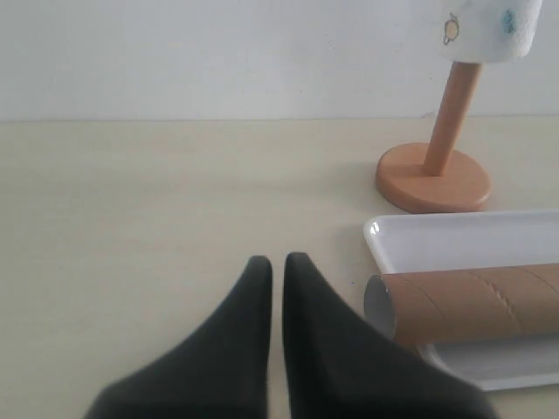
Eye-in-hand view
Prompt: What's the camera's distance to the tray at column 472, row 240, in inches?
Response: 17.4 inches.

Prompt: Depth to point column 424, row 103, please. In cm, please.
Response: 70.4 centimeters.

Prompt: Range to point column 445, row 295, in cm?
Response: 29.7 centimeters.

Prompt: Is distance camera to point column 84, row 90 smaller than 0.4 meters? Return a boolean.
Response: False

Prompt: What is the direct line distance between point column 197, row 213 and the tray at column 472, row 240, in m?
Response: 0.286 meters.

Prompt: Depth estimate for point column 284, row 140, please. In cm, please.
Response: 62.7 centimeters.

